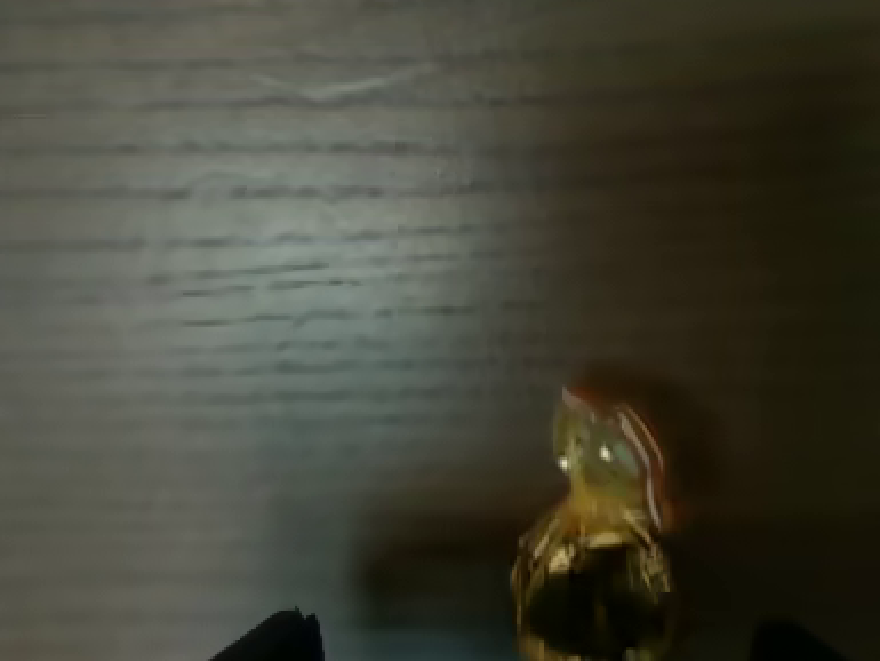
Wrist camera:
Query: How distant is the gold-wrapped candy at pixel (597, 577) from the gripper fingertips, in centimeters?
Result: 0.9 cm
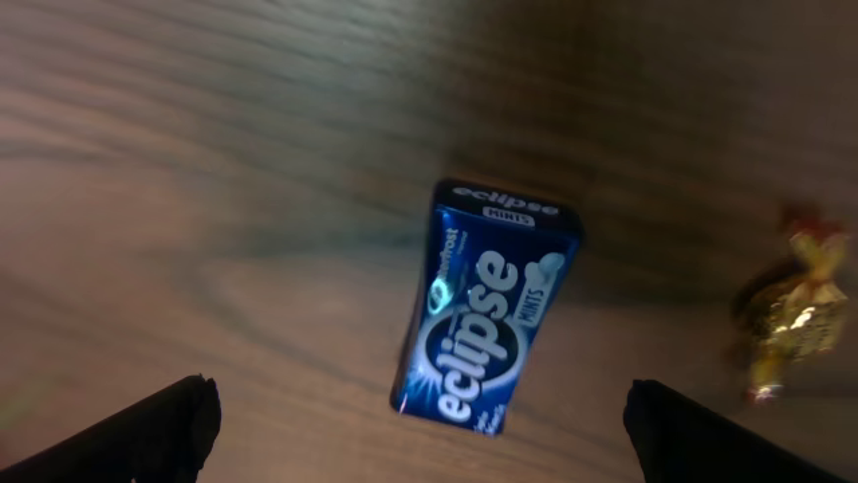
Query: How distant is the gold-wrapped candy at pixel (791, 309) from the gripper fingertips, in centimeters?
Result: 10.9 cm
